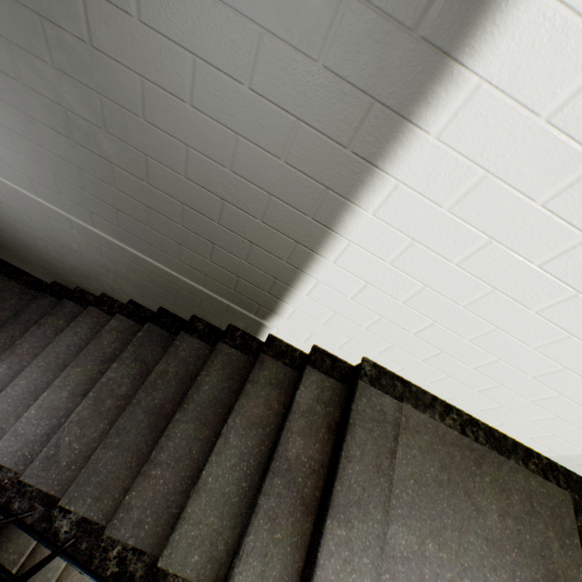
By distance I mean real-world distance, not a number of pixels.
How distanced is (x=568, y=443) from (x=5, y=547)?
437cm

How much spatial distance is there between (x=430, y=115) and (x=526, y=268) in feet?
2.23

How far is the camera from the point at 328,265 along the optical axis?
1438 millimetres

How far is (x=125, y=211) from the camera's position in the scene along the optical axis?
1.71 m

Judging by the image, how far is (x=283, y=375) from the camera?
2035 millimetres

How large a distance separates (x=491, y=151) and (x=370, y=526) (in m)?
1.69

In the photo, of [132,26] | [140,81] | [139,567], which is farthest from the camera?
[139,567]

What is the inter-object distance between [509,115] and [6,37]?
1.83 meters

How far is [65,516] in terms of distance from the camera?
5.16 ft

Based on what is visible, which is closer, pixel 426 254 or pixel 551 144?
pixel 551 144

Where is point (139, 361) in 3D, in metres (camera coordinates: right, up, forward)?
(-1.16, -0.54, 2.24)

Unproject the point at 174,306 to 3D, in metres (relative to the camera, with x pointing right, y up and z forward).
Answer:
(-0.97, -0.13, 2.43)

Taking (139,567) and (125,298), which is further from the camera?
(125,298)

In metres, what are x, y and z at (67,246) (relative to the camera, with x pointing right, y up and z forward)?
(-1.77, 0.35, 2.31)

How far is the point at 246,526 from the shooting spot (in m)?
1.42

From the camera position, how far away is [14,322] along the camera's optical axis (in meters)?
2.67

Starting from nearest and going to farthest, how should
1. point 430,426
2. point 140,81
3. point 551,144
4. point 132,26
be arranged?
point 551,144 → point 132,26 → point 140,81 → point 430,426

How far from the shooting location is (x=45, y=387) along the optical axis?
2.23m

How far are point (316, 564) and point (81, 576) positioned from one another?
295cm

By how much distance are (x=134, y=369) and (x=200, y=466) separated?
35.7 inches

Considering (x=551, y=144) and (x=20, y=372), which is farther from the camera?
(x=20, y=372)

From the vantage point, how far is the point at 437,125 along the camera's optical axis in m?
0.86

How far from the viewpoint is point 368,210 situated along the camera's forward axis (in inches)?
45.0
